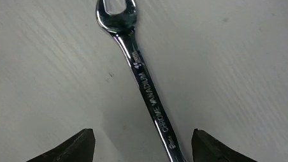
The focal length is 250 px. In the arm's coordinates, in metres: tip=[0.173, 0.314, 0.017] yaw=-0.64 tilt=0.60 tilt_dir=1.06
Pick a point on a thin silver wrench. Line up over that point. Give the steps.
Thin silver wrench: at (144, 85)
Where the gripper would land: (144, 126)
Offset right in the picture: about 0.000 m
Offset up in the picture: about 0.028 m
Picture right, in the arm's axes = (cos(yaw), sin(yaw)) = (cos(-0.64), sin(-0.64)) = (0.802, -0.597)
Picture up, in the arm's axes = (-sin(yaw), cos(yaw)) = (0.597, 0.802)
Move = offset right * picture right + offset up * picture up = 0.000 * (0.802, -0.597) + 0.028 * (0.597, 0.802) = (0.017, 0.022) m
Goal = tip + move = (0.173, 0.314) + (0.017, 0.022) = (0.190, 0.336) m
Distance to move = sqrt(0.017^2 + 0.022^2) = 0.028 m
Lined up already (within 0.02 m)? 0.028 >= 0.02, so no
